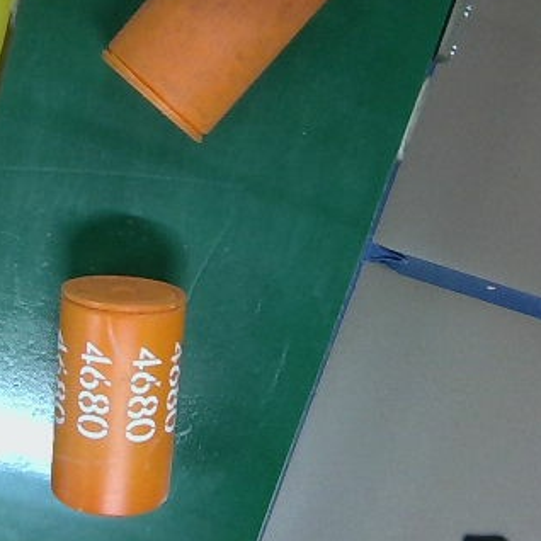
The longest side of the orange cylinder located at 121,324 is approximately 0.09 m.
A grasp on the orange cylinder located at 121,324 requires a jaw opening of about 0.04 m.
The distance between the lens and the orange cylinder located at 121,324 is 0.27 m.
